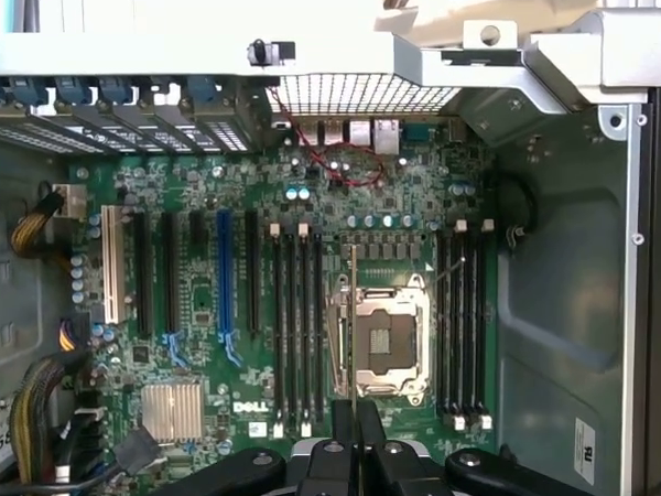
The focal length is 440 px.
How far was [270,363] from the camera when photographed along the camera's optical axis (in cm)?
33.2

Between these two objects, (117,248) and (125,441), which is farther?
(117,248)

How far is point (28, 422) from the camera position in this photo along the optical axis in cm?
24.2

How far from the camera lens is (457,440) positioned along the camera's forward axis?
34.2 cm

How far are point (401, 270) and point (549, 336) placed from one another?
11.1 centimetres

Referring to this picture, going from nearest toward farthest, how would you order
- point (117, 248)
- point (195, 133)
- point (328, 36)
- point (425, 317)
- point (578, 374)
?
point (328, 36) → point (578, 374) → point (195, 133) → point (117, 248) → point (425, 317)

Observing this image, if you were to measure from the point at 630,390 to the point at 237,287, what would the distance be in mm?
248

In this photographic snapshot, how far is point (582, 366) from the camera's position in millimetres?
234

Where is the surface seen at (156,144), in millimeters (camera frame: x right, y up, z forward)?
(-117, 69, 288)

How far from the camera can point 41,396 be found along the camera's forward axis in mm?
245

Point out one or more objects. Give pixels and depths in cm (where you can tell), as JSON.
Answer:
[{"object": "processor socket", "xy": [380, 340], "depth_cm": 33.4}, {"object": "ram", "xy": [354, 311]}]

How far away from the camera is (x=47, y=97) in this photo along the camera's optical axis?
0.680ft

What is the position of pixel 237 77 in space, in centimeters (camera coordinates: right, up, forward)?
(-3.9, 7.1, 18.0)

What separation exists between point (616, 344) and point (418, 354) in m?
0.155

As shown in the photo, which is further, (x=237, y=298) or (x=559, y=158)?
(x=237, y=298)

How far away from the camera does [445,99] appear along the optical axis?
0.269 meters

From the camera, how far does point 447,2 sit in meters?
0.320

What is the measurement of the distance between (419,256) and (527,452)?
15.5cm
